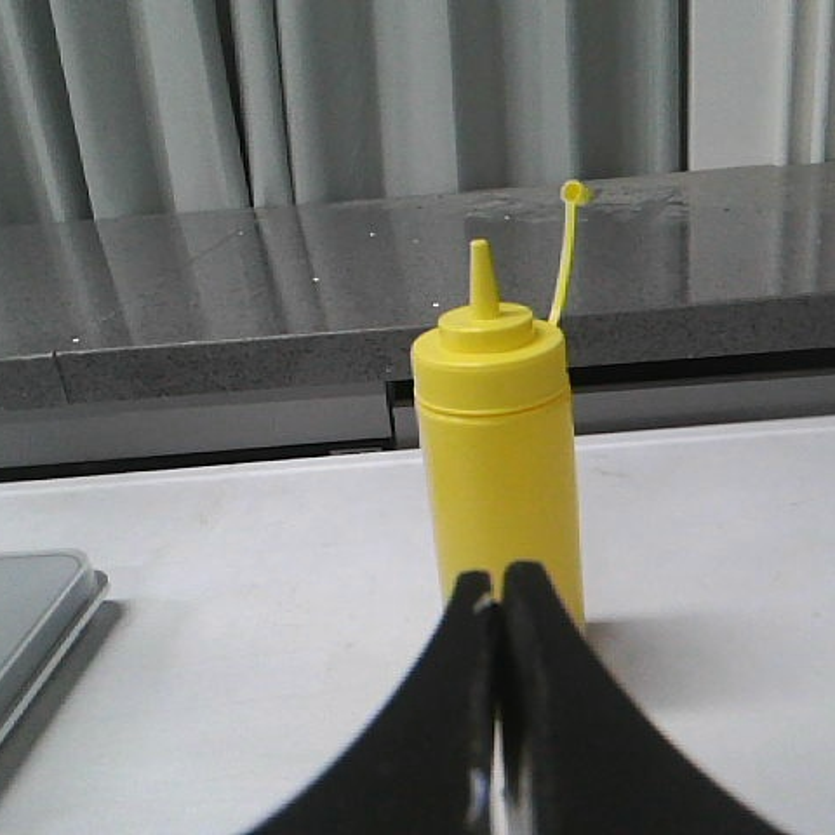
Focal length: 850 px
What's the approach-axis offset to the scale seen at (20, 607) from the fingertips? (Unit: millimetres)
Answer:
Around 262 millimetres
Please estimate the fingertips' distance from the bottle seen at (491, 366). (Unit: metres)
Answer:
Around 0.198 metres
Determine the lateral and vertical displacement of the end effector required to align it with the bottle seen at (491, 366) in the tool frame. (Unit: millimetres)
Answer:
Left 7 millimetres, down 27 millimetres
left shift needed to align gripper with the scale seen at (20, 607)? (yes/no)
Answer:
Yes
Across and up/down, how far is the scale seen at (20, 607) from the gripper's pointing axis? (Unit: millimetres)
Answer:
Left 240 millimetres, down 175 millimetres
